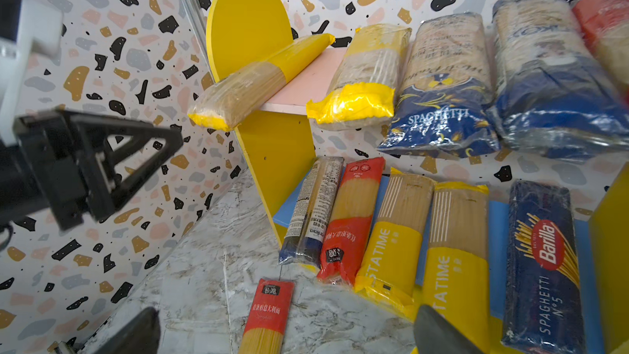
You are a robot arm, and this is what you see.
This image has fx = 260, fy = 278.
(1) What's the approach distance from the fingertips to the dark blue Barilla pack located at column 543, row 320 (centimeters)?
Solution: 12 cm
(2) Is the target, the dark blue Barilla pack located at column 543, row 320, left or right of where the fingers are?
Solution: Right
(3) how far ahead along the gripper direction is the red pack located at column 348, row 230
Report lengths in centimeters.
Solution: 29 cm
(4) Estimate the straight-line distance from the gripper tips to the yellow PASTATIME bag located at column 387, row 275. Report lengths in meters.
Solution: 0.33 m
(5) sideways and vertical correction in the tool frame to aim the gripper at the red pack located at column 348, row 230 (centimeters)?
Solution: Right: 11 cm, then down: 19 cm
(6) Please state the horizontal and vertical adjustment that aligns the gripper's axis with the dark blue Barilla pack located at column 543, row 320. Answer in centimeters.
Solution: Right: 29 cm, then down: 18 cm
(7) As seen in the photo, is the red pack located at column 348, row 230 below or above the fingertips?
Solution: Above
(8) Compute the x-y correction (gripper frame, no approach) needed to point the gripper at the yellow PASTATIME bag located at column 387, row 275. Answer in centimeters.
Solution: Right: 15 cm, then down: 21 cm
